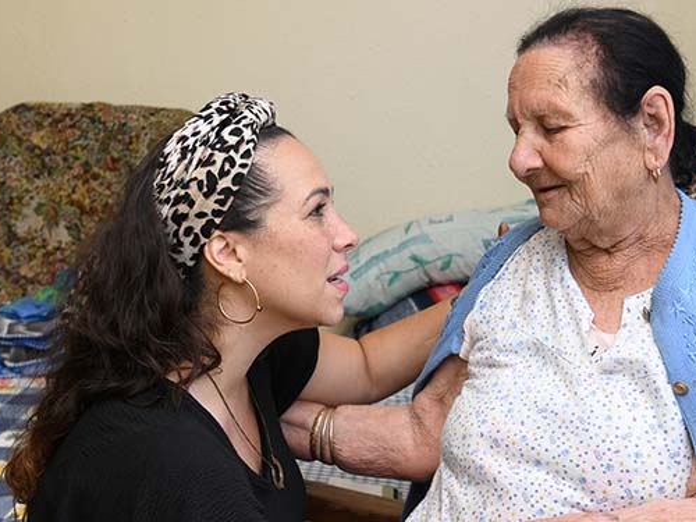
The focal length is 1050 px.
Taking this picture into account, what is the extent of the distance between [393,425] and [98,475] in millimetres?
569

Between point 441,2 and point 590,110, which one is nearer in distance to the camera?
point 590,110

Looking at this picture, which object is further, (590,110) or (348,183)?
(348,183)

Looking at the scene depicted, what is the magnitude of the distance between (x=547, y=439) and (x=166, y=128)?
7.04 feet

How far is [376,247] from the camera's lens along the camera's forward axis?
308 centimetres

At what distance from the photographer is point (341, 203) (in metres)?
3.46

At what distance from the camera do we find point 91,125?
333cm

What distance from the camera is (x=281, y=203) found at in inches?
57.3

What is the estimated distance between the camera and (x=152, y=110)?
3338mm

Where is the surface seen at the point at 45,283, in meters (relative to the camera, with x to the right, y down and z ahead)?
(-0.94, 0.07, 3.30)

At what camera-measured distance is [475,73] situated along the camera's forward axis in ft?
10.6

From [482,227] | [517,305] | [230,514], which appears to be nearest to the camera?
[230,514]

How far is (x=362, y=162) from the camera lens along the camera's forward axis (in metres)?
3.41

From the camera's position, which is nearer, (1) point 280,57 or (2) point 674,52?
(2) point 674,52

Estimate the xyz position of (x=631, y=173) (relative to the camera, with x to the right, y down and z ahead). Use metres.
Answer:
(0.39, -0.12, 1.43)

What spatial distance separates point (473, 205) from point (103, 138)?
119cm

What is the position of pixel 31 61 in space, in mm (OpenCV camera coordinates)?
(-1077, -678, 3614)

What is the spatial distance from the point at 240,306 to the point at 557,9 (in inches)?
26.2

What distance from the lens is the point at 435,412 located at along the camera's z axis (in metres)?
1.70

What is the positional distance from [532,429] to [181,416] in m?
0.47

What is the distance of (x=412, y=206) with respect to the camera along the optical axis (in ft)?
11.2

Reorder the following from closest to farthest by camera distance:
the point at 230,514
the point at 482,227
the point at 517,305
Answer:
the point at 230,514, the point at 517,305, the point at 482,227

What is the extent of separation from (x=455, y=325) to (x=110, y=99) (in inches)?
88.8
